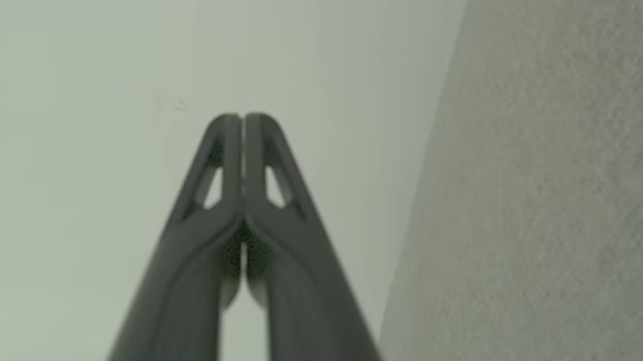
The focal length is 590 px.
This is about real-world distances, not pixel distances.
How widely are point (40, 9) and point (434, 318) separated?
1.452 ft

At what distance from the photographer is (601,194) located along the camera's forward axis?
0.237m

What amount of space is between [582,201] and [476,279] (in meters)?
0.128

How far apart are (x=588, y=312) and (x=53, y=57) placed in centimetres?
51.0

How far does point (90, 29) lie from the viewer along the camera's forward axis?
541 millimetres

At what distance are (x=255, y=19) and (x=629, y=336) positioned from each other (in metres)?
0.422

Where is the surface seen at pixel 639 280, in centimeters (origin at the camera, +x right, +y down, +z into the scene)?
(10.8, 3.3, 22.2)

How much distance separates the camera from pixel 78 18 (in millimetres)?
532

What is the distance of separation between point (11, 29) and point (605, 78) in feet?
1.706

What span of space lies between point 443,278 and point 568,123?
0.648 ft

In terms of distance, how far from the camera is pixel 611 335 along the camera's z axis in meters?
0.239

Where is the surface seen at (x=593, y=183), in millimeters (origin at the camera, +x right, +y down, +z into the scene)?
(103, 0, 242)

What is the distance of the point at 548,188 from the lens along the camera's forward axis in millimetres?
273

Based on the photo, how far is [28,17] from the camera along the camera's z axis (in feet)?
1.724

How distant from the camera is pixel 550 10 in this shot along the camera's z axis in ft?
0.862

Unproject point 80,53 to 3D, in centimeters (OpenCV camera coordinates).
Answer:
(-24.2, -12.7, 55.4)

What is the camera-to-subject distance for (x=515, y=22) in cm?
29.8

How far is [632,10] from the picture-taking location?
0.212 metres
